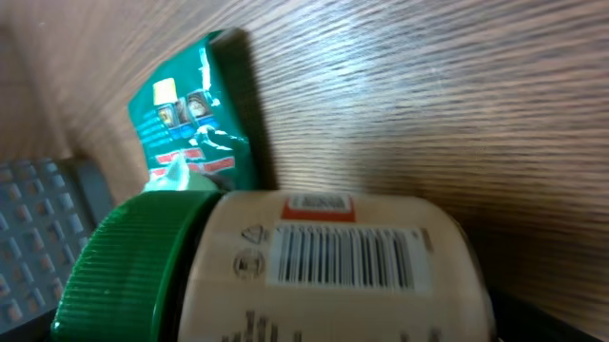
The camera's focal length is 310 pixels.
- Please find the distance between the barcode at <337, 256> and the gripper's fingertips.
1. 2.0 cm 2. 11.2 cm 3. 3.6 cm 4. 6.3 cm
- 3. 3.6 cm
